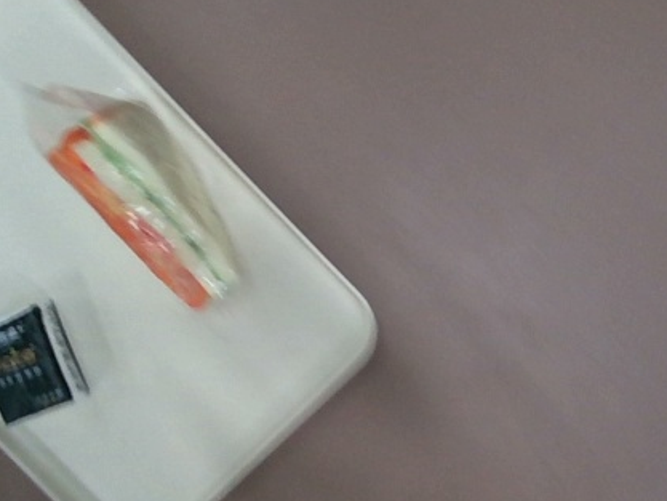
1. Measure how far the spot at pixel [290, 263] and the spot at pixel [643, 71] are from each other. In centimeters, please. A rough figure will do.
28 cm
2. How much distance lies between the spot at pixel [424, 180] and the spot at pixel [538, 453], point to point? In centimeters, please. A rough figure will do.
21 cm
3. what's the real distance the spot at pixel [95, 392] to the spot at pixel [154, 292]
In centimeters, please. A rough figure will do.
9 cm
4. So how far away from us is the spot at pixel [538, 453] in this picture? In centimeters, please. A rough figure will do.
43 cm
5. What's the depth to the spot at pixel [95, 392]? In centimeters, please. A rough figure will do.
45 cm
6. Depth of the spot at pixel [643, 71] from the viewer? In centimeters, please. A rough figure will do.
42 cm
